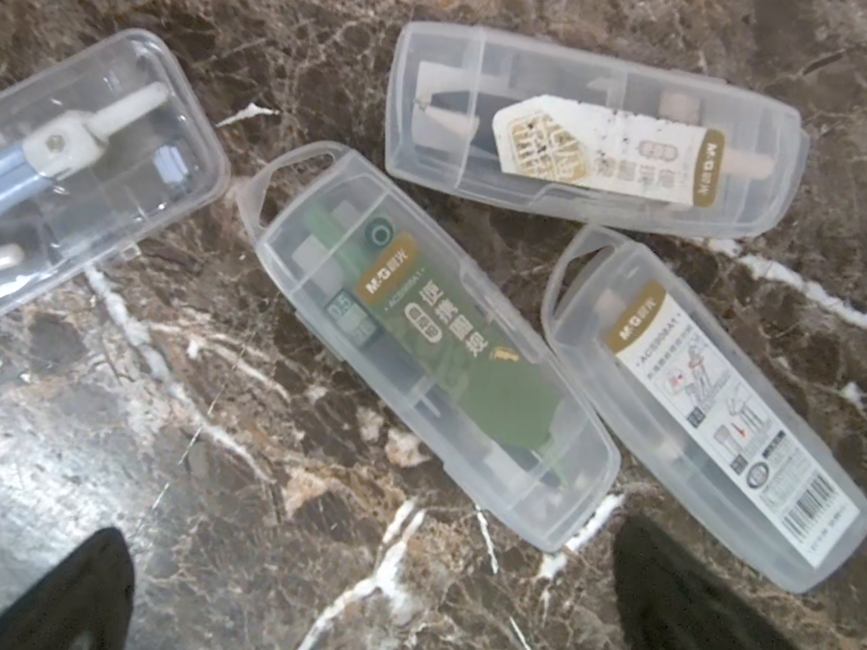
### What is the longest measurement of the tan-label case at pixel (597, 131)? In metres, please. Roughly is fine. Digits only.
0.13

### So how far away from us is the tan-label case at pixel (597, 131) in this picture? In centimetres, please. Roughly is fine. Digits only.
15

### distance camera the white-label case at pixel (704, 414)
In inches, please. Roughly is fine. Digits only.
6

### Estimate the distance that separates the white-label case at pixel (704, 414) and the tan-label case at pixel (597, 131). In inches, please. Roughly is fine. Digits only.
4

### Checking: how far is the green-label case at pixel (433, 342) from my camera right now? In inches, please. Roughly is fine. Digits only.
6

